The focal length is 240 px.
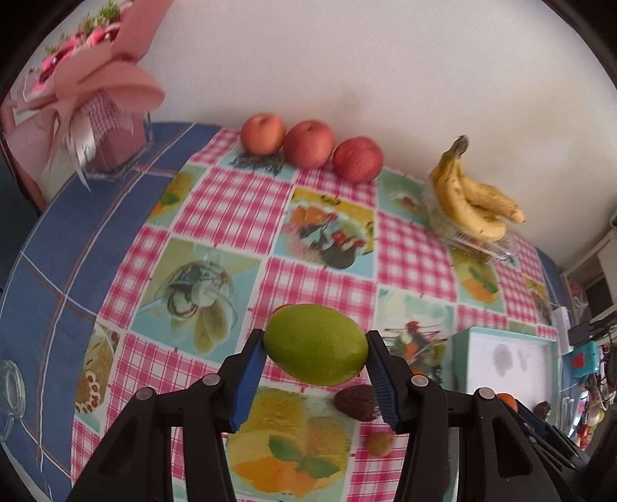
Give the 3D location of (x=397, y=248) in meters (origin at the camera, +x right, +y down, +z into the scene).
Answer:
(0.110, -0.030, 0.292)

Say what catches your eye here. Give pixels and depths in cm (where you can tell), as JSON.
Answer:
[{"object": "clear plastic box", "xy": [478, 241]}, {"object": "green mango", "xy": [315, 344], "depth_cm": 9.1}, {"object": "checked tablecloth", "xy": [239, 208], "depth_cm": 27.1}, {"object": "dark passion fruit", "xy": [355, 402], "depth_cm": 17.7}, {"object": "small brownish fruit", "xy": [379, 443], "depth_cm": 16.2}]

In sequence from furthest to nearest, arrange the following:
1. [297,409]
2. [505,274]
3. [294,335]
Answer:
[505,274] → [297,409] → [294,335]

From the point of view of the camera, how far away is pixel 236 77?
0.288 m

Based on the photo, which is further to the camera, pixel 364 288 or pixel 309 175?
pixel 309 175

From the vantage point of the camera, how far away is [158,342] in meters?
0.184

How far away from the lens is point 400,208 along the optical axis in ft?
1.129

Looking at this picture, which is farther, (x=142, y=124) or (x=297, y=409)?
(x=142, y=124)

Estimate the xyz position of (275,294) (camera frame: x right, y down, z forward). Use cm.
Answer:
(-3.7, 2.3, 23.4)

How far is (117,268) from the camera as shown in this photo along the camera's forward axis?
0.204m

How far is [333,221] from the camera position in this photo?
29.1 centimetres

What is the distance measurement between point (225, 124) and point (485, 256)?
52.2cm

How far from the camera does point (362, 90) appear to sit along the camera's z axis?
0.949 feet

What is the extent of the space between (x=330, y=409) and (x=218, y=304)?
14.6 centimetres

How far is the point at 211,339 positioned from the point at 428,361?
231 millimetres

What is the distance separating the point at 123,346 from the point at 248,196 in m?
0.229

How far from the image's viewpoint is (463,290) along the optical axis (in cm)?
28.3

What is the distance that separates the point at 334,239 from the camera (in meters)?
0.276
